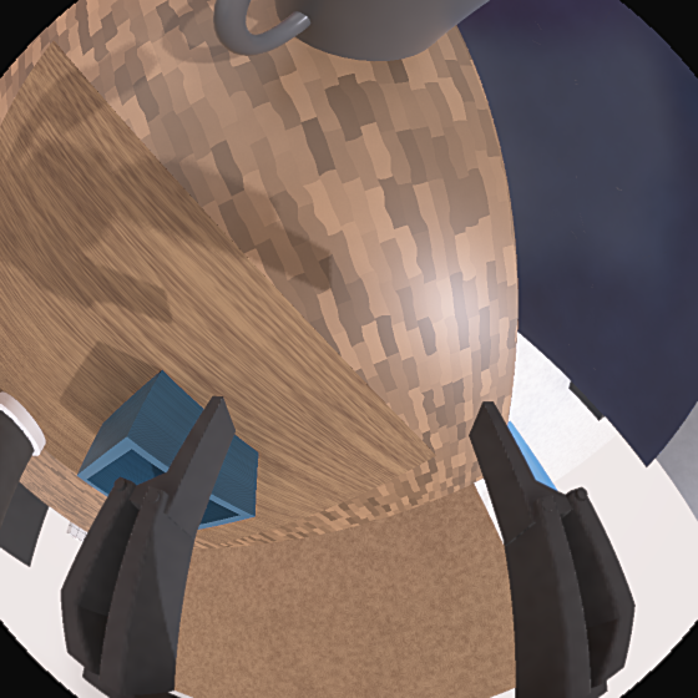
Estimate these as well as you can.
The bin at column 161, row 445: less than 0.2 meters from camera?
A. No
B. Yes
B. Yes
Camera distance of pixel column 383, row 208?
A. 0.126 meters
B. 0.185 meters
A. 0.126 meters
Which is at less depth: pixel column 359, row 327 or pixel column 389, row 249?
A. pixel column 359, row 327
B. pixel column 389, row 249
B. pixel column 389, row 249
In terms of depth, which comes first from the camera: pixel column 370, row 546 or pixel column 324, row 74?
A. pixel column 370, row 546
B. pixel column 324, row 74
B. pixel column 324, row 74
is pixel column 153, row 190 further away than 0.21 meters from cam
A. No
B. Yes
A. No
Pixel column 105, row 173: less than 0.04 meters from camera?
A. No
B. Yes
A. No
